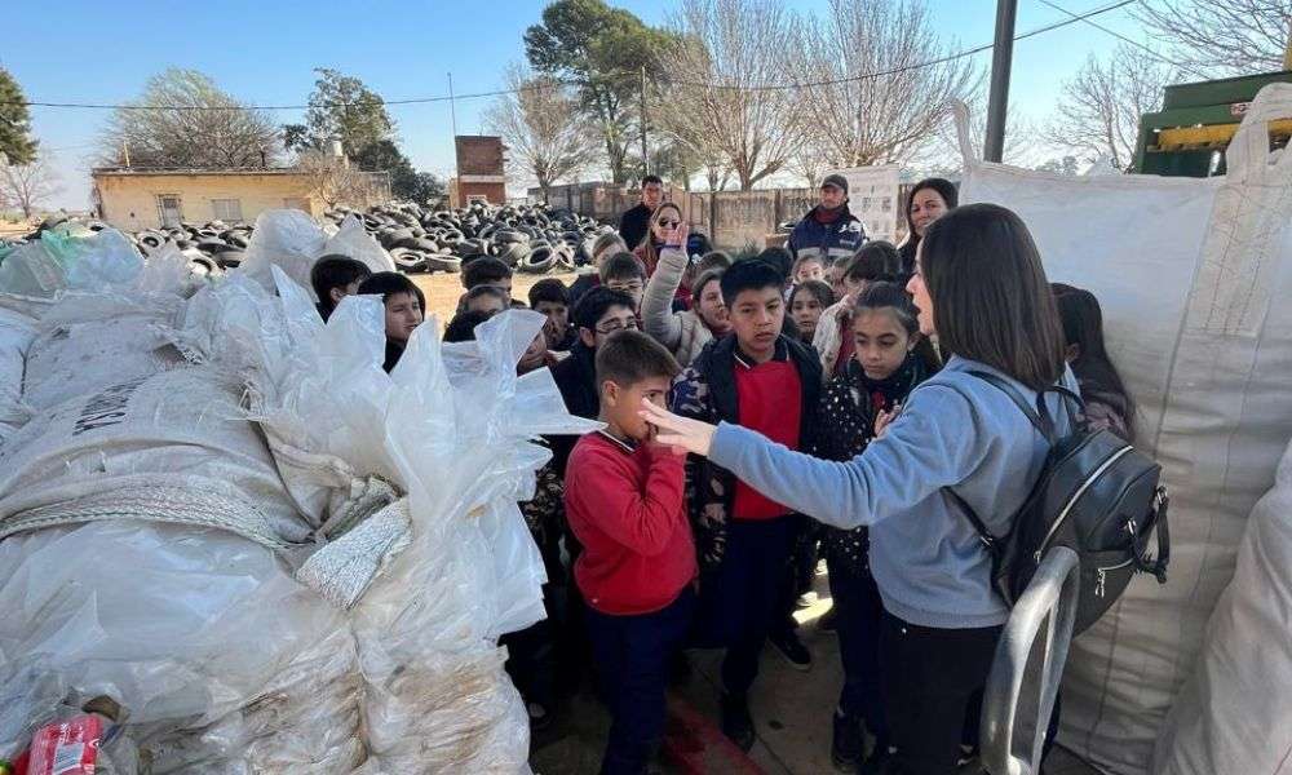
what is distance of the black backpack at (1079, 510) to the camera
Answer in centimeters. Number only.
116.9

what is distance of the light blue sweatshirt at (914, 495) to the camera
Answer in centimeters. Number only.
120.6

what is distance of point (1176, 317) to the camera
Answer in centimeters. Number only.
146.7

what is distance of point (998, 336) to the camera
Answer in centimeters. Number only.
123.1

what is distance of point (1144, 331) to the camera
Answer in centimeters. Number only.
150.5

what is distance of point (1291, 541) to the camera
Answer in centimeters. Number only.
128.9

